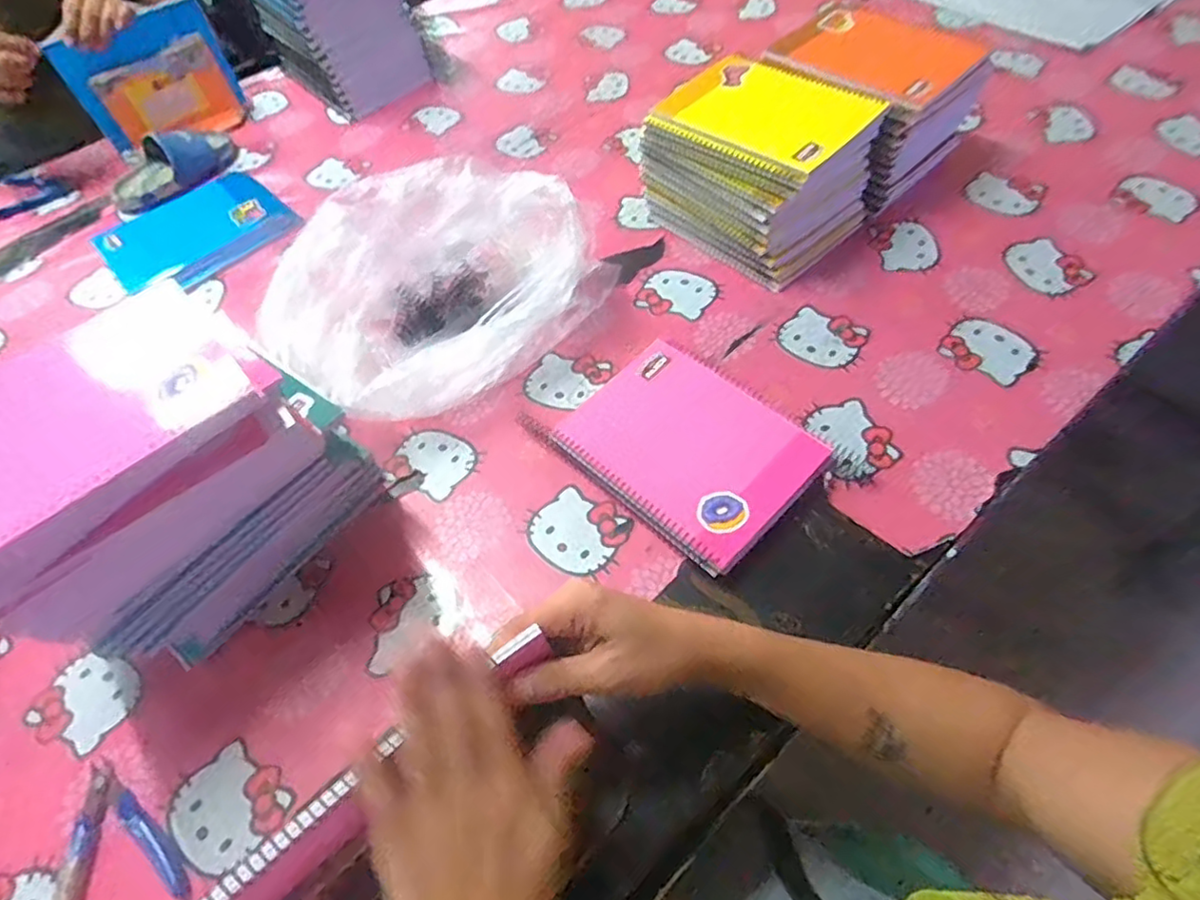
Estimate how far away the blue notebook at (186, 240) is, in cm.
80.9
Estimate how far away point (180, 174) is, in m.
0.857
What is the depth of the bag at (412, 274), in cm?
63.7
